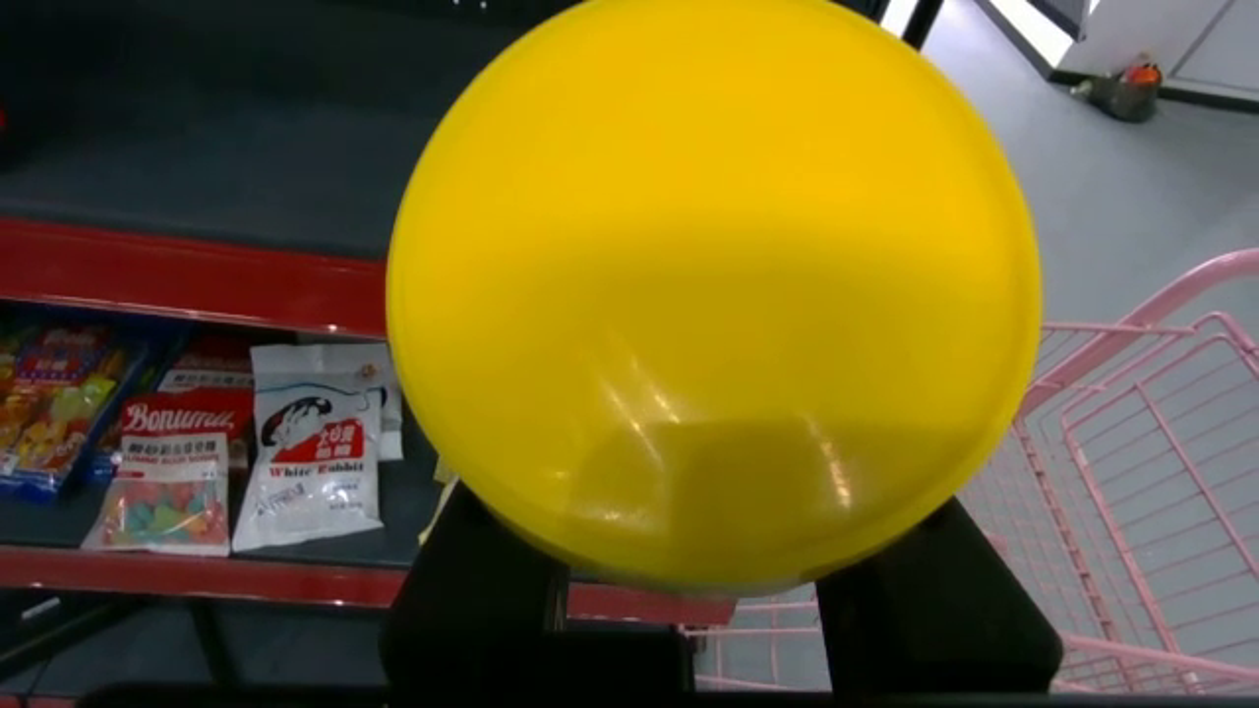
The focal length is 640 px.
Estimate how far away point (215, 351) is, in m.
0.745
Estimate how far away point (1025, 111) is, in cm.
276.5
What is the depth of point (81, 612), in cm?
90.4
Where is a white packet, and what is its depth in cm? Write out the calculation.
Position in the image: (311, 500)
Endpoints: (307, 354), (307, 539)
Span in the image = 539 - 354 = 185 px
Real span ≈ 20.1 cm
Depth = focal length × real span / span in the image = 640 × 20.1 / 185 = 69.5 cm
